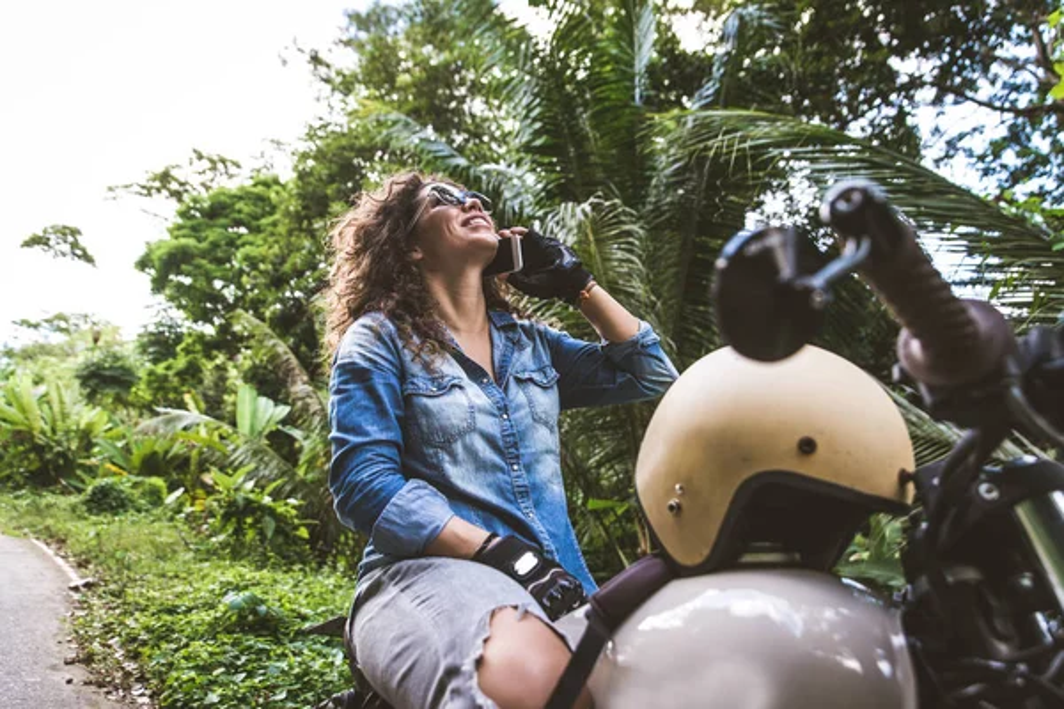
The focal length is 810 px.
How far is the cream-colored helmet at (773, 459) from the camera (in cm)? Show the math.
Edges: (636, 461), (914, 461)
True size ~ 32.5 cm
Size in the image = 914 - 636 = 278 px
Depth = focal length * true size / size in the image = 810 * 32.5 / 278 = 94.7 cm
